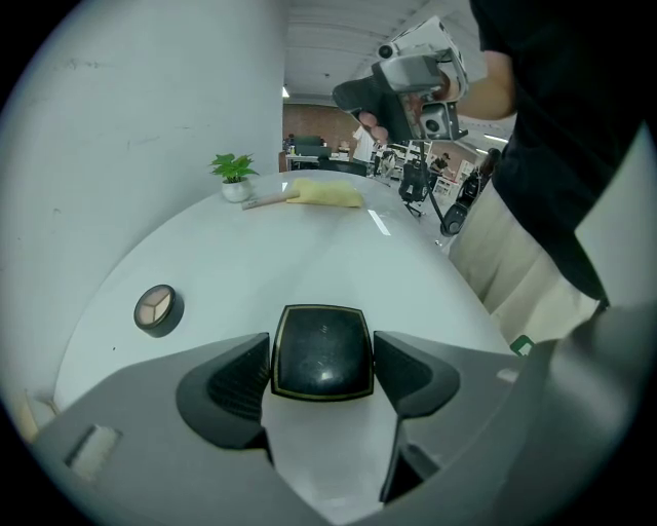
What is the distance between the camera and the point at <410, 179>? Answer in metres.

I'd estimate 2.50 metres.

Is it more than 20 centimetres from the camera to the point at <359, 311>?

nope

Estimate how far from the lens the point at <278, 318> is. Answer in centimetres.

I'd say 13 centimetres.

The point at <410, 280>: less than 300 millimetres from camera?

yep

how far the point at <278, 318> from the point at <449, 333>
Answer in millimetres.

That's roughly 168 millimetres.

